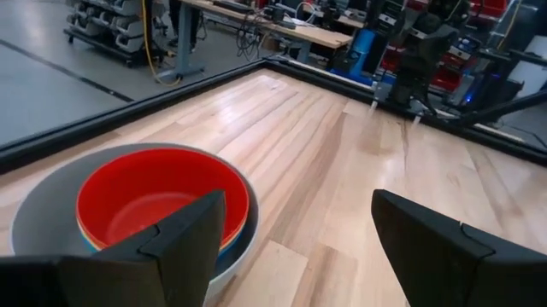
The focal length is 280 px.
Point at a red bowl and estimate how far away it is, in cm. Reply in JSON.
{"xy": [141, 187], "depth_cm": 24.6}
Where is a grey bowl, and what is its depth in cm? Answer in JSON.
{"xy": [44, 230], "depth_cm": 17.7}
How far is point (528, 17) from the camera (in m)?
3.782
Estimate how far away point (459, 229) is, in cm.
7.0
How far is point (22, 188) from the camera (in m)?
0.246
